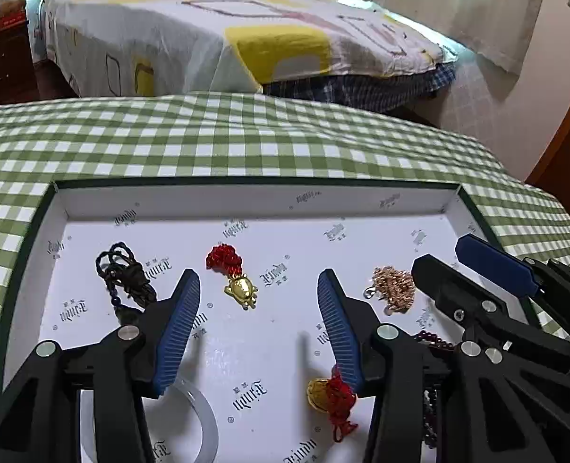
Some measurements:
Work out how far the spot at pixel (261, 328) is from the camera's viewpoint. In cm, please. about 15.7 centimetres
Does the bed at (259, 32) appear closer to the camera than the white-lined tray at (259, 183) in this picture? no
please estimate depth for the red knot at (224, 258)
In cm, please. about 16.9 centimetres
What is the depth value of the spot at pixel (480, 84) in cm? about 115.3 centimetres
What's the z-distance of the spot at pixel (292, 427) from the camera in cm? about 12.5 centimetres
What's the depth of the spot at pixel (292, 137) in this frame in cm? about 26.6 centimetres
